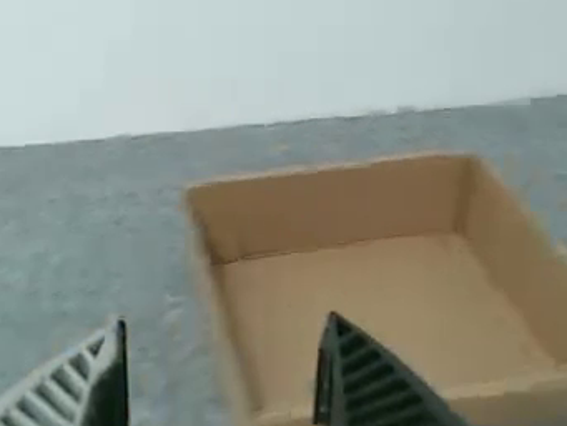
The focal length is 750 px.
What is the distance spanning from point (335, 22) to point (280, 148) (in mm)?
93

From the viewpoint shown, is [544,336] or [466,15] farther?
[466,15]

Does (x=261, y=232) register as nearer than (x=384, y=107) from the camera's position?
Yes

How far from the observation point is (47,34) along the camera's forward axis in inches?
19.12

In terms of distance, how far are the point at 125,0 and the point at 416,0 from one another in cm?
19.4

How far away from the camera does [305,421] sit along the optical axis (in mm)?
277

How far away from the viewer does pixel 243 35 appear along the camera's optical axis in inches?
20.10

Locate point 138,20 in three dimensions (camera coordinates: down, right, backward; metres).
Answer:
(-0.128, -0.096, -0.491)

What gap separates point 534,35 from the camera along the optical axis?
0.548 m

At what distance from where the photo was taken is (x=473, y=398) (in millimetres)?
292

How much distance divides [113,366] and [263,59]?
0.432m

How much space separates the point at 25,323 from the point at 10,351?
2.0 cm

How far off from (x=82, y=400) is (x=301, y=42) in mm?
444

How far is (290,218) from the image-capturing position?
416 millimetres

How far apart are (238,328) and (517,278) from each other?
143 mm

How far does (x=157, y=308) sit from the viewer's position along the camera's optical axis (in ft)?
1.286

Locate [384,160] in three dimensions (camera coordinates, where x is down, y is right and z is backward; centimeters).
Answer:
(-2.8, 5.3, -40.4)

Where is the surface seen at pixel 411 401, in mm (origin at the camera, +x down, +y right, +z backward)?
(25, 17, -103)

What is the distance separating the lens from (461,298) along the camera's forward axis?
1.328ft

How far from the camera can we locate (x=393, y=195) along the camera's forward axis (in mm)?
419
